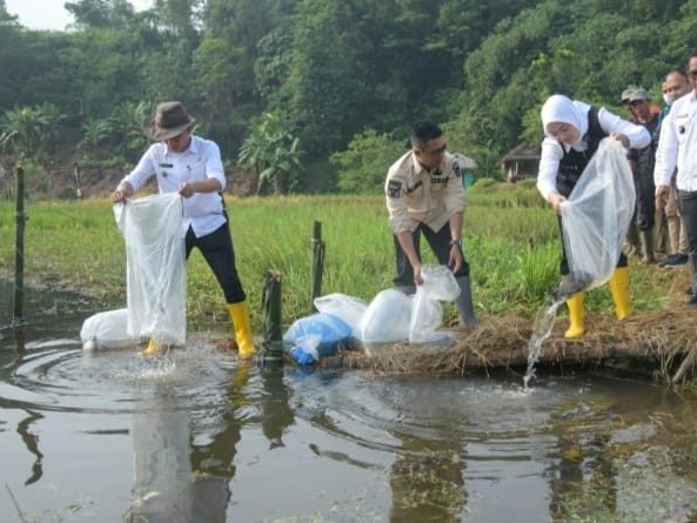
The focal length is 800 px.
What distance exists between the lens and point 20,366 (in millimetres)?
4854

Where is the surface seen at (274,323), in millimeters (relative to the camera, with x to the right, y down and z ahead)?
(-435, 366, 4693)

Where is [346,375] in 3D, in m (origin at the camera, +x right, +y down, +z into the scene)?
(-0.01, 0.64, 4.49)

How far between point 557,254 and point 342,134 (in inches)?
1553

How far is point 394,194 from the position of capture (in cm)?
471

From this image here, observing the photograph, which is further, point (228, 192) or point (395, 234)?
point (228, 192)

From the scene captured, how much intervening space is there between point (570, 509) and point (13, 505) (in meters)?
1.89

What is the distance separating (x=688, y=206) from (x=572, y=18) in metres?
37.1

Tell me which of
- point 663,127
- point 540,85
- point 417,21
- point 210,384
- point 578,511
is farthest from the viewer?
point 417,21

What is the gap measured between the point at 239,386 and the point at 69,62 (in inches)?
1849

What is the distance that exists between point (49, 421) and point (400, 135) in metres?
40.4

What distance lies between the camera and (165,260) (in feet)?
15.4

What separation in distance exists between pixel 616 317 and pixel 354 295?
203 centimetres

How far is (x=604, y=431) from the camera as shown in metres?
3.40

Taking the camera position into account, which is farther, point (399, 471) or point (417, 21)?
point (417, 21)

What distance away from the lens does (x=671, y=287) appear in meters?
5.50

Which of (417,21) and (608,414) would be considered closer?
(608,414)

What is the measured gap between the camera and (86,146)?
139 feet

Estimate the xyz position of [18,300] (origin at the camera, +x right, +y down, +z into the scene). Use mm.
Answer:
(-2590, 304, 6332)

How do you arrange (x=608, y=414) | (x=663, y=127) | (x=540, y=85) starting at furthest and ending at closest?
(x=540, y=85) → (x=663, y=127) → (x=608, y=414)

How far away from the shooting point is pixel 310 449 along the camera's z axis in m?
3.30

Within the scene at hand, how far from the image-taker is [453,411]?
3740mm

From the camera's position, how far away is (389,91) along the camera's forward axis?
45634mm
